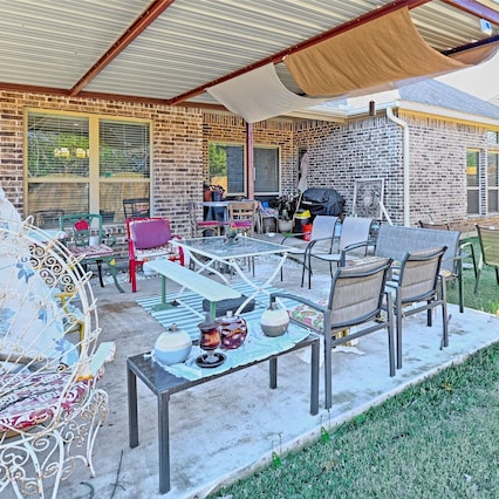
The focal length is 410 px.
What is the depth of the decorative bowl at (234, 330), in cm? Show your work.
Edge pixels: (230, 310), (230, 350)
True size: about 21.0 cm
Apparent size = 350 - 310 = 40 px
Distance from the camera = focal length * true size / apparent size = 410 * 21.0 / 40 = 215.2 cm
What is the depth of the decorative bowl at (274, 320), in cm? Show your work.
Edge pixels: (274, 302), (274, 337)
True size: about 20.3 cm
Apparent size = 337 - 302 = 35 px
Distance from the camera = focal length * true size / apparent size = 410 * 20.3 / 35 = 237.8 cm
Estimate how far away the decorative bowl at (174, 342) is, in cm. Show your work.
Edge pixels: (172, 324), (172, 365)
True size: about 20.1 cm
Apparent size = 365 - 324 = 41 px
Distance from the camera = focal length * true size / apparent size = 410 * 20.1 / 41 = 201.0 cm
